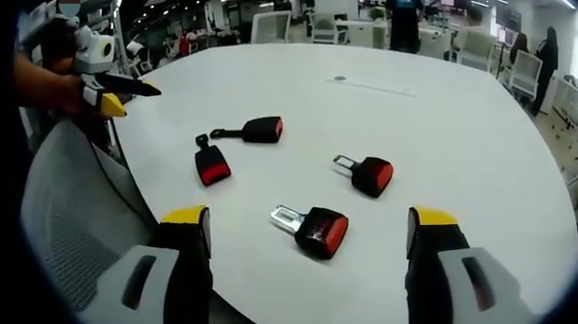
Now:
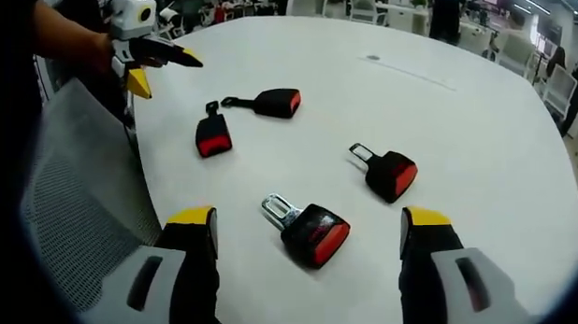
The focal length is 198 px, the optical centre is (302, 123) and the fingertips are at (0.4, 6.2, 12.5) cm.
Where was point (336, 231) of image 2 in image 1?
[338, 224]
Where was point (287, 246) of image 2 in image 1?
[300, 245]
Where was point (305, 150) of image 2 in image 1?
[296, 167]
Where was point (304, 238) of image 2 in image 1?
[314, 236]
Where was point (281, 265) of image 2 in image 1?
[297, 262]
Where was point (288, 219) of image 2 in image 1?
[296, 224]
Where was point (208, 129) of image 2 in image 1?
[205, 159]
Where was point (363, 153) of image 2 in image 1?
[345, 162]
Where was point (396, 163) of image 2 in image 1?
[374, 166]
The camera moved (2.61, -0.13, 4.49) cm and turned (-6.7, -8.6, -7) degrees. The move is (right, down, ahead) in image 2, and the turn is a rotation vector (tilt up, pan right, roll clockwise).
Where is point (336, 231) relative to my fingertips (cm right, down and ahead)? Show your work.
Same point in image 1: (338, 224)
Lens distortion: large, but it has little effect on this depth
With the camera's turn undone = (338, 224) rotated by (6.7, 8.6, 7) degrees = (356, 204)
Parallax in y = 204 − 231 = -27 px
Pixels from centre = 204 − 123 = 81 px
Depth = (focal length × move down − pixels from centre × move ahead) / parallax = (198 × (-0.13) − 81 × 4.49) / (-27) = (-25.74 − 363.69) / (-27) = -389.43 / (-27) = 14.4 cm
Right of the camera ≈ 2.8 cm
Down from the camera ≈ 8.9 cm
Offset = (right, down, depth) − fingertips = (2.8, 8.9, 14.4) − (0.4, 6.2, 12.5) = (2.4, 2.7, 1.9) cm
Would the fingertips close on that exact spot? no
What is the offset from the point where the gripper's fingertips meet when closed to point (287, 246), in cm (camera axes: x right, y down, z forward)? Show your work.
Same point in image 1: (300, 245)
Lens distortion: too large to triangulate
Depth ≈ 15.6 cm
Right of the camera ≈ -1.4 cm
Down from the camera ≈ 11.3 cm
Offset = (right, down, depth) − fingertips = (-1.4, 11.3, 15.6) − (0.4, 6.2, 12.5) = (-1.8, 5.1, 3.1) cm
Would the fingertips close on that exact spot? no
